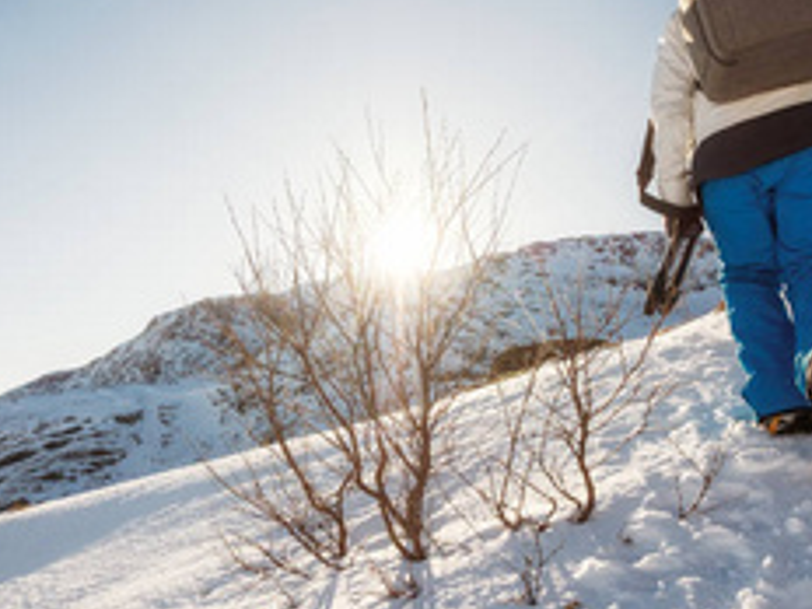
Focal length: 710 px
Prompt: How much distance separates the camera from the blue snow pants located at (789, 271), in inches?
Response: 75 in

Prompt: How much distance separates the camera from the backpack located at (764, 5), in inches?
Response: 69 in

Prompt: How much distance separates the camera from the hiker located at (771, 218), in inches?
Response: 77 in

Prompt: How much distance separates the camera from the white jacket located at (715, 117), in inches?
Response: 77 in

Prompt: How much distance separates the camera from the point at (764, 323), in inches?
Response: 77 in

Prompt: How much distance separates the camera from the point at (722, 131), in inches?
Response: 76 in

